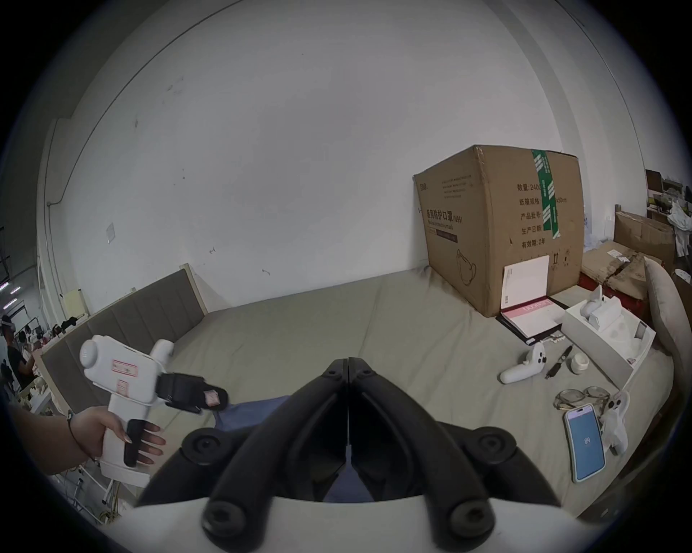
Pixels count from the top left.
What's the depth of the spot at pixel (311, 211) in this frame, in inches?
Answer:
Close to 41.1 in.
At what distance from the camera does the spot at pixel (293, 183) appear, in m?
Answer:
Roughly 1.000 m.
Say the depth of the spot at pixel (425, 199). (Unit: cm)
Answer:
90.3 cm.
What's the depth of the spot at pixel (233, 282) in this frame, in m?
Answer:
1.188 m, roughly.
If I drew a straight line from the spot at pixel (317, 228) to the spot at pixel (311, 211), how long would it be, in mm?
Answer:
Roughly 100 mm in a straight line.
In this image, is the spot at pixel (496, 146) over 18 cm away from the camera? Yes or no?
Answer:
yes
